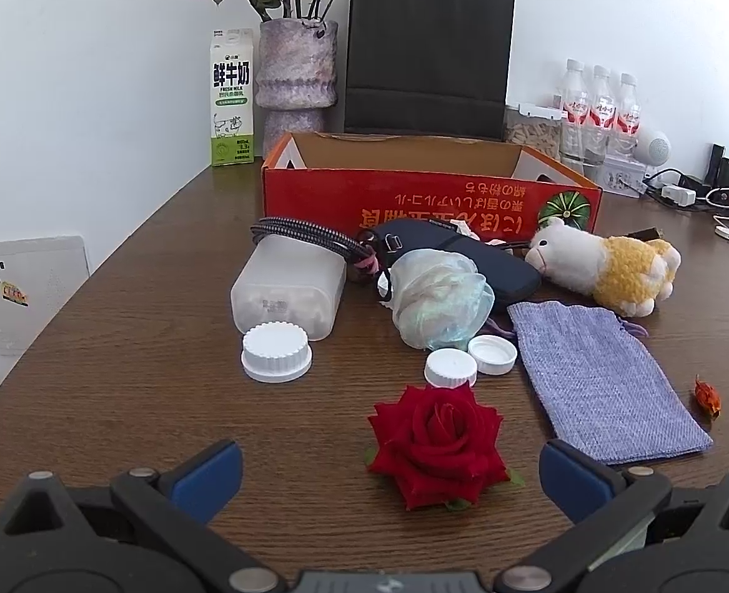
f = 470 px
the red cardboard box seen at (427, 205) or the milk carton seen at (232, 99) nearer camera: The red cardboard box.
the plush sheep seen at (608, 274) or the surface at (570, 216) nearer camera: The plush sheep seen at (608, 274).
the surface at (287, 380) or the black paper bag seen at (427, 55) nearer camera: The surface at (287, 380).
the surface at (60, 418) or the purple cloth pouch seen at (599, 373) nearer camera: The surface at (60, 418).
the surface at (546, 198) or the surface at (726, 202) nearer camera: The surface at (546, 198).
